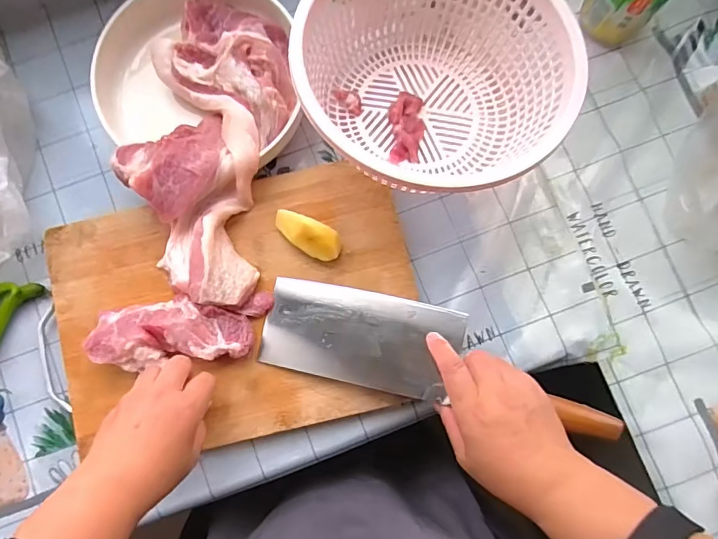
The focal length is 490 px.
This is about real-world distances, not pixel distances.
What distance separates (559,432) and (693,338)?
20.5cm

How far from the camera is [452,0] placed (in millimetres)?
491

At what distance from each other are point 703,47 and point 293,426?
0.550 metres

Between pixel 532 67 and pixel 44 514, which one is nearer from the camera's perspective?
pixel 44 514

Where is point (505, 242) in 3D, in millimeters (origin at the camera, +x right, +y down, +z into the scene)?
(141, -25, 487)

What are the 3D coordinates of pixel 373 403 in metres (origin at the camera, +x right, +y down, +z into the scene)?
(0.012, 0.123, 0.437)

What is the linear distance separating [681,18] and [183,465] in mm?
642

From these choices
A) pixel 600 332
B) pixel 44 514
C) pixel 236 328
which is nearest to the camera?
pixel 44 514

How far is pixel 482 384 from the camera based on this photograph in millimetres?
377

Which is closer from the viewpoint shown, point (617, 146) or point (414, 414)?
point (414, 414)

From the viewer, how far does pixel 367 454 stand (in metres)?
0.600

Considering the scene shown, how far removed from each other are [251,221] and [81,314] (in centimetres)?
18.4

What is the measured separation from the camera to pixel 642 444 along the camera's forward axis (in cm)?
46.0

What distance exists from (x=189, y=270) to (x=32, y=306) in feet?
0.577

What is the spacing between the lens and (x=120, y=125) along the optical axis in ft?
1.539

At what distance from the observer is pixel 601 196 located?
0.502 m

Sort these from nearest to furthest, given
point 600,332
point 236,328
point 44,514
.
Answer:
point 44,514, point 236,328, point 600,332

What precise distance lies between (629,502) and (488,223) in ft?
0.869

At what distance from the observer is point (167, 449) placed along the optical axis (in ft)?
1.117

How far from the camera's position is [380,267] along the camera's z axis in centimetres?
45.8

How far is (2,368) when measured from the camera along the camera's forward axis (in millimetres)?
443

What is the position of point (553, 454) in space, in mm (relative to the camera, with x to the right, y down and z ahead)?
(136, 131, 346)
